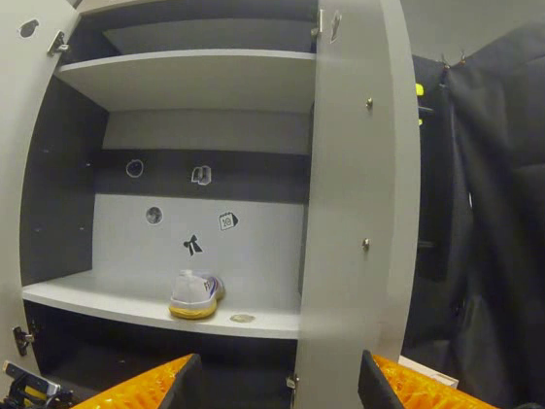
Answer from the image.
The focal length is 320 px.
Input: Camera-to-pixel x=64, y=193 range? (Unit: millimeters)
Output: 524 mm
Input: How far from the camera would you say pixel x=305, y=208 is? (Unit: millimeters)
Output: 663 mm
Input: Find the distance between pixel x=402, y=172 and the camera. (Unit: millimeters)
Output: 137 mm
Input: From this vantage point, how far off is pixel x=429, y=11? (Unit: millimeters)
Output: 930 mm
Input: From the camera's point of view, which is nearer: pixel x=83, y=100 or pixel x=400, y=326?
Output: pixel x=400, y=326
Input: depth of pixel x=189, y=155
(Unit: millimeters)
Output: 670 mm
Input: What's the as-the-crow-flies distance from pixel x=83, y=100 to pixel x=64, y=193? (Unit: millimeters)
Output: 226 mm
